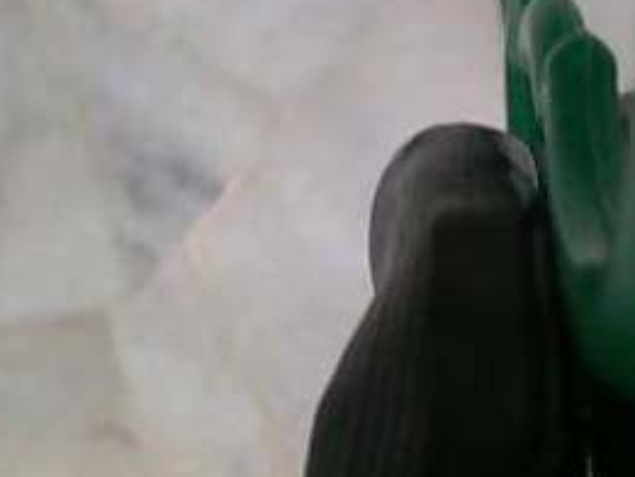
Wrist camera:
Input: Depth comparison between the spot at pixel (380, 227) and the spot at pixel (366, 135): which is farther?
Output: Of the spot at pixel (380, 227) and the spot at pixel (366, 135), the one with the larger depth is the spot at pixel (366, 135).
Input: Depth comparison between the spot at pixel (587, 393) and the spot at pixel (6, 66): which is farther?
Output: Of the spot at pixel (587, 393) and the spot at pixel (6, 66), the one with the larger depth is the spot at pixel (6, 66).
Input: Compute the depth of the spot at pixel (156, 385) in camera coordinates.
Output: Along the camera's viewing axis, the spot at pixel (156, 385) is 81.8 cm out.
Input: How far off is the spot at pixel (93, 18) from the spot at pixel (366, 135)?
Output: The straight-line distance between the spot at pixel (366, 135) and the spot at pixel (93, 18) is 21.2 cm.
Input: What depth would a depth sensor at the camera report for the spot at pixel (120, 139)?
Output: In this image, the depth of the spot at pixel (120, 139) is roughly 74.1 cm.
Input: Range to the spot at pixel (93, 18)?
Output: Relative to the camera, the spot at pixel (93, 18) sits at a depth of 71.5 cm.
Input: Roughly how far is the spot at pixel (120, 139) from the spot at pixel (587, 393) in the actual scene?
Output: The 3D distance between the spot at pixel (120, 139) and the spot at pixel (587, 393) comes to 69.9 cm.
